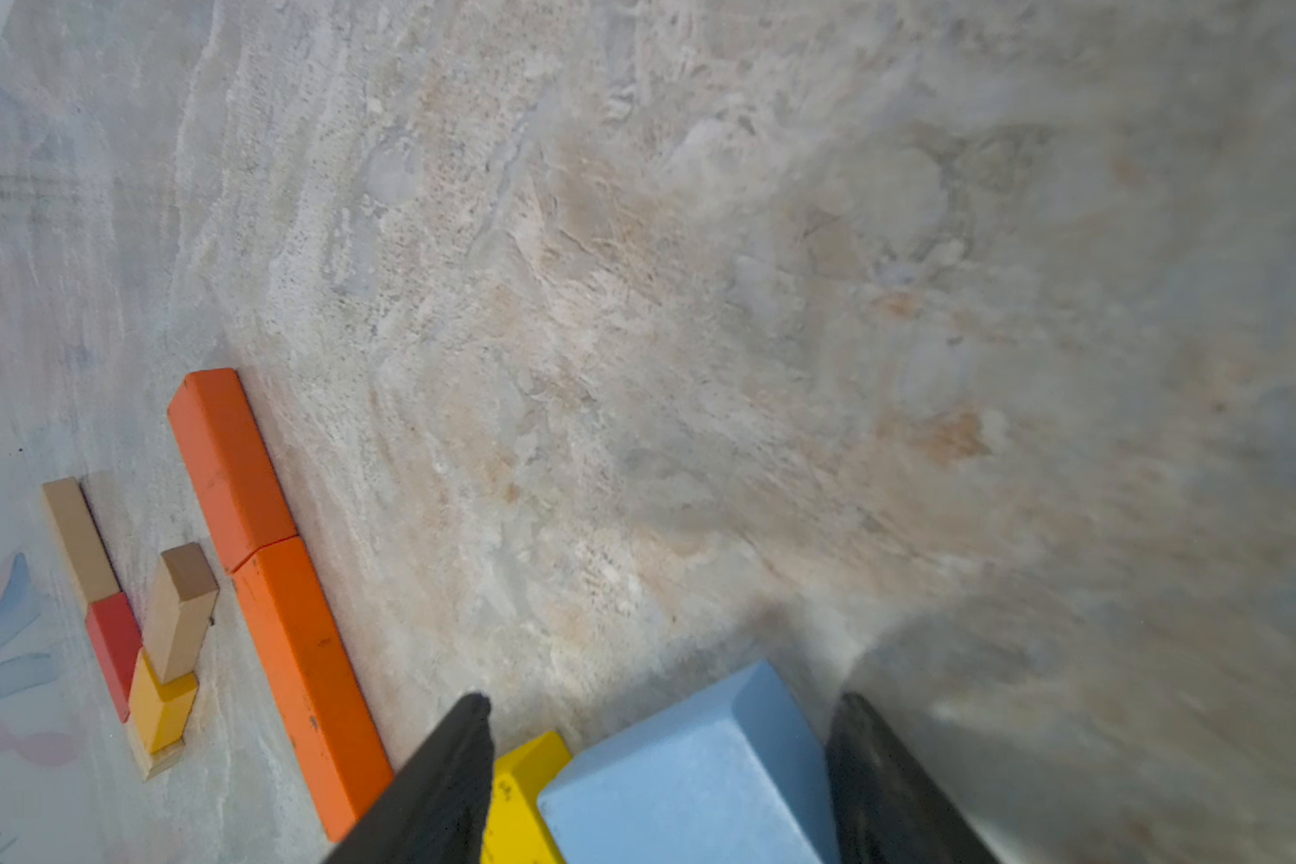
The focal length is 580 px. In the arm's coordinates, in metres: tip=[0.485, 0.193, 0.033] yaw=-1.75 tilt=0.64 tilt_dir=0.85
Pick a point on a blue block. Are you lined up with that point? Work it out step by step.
Blue block: at (682, 801)
Where the gripper would land if it went straight down: (674, 723)
Error right in the picture ≈ 0.002 m
Error up in the picture ≈ -0.012 m
Picture right, in the arm's axes = (cos(yaw), sin(yaw)) = (cos(-1.75), sin(-1.75)) = (-0.178, -0.984)
Picture up, in the arm's axes = (-sin(yaw), cos(yaw)) = (0.984, -0.178)
Move = error right * picture right + error up * picture up = 0.002 * (-0.178, -0.984) + (-0.012) * (0.984, -0.178) = (-0.012, 0.000) m
Target = tip + move = (0.485, 0.193) + (-0.012, 0.000) = (0.473, 0.193) m
Length of the move = sqrt((-0.012)^2 + 0.000^2) = 0.012 m
Lined up (within 0.02 m)? 0.012 < 0.02, so yes
